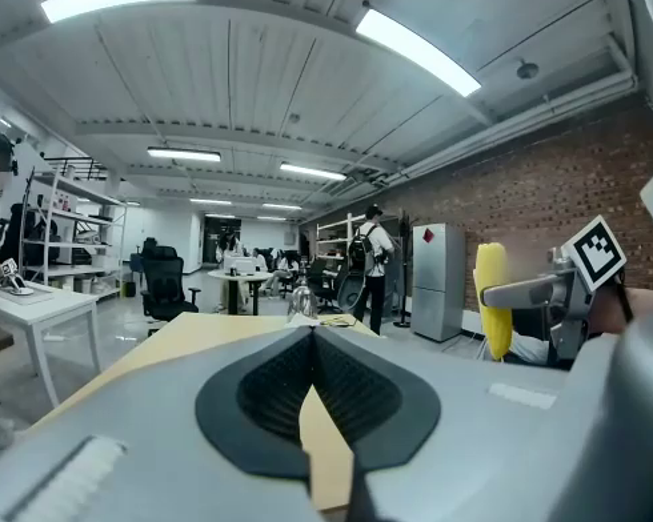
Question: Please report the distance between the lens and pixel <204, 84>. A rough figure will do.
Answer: 135 centimeters

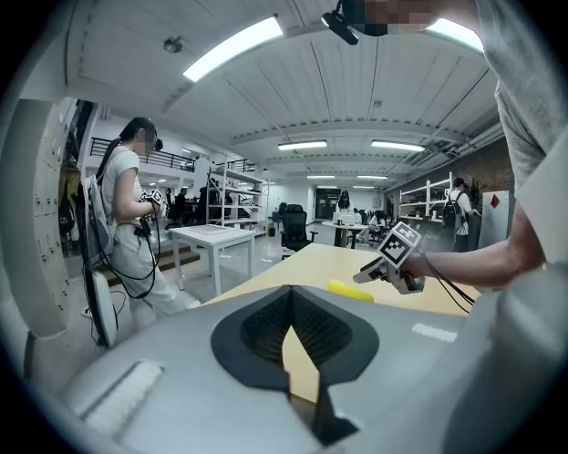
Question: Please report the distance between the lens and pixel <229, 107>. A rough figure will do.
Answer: 186 centimeters

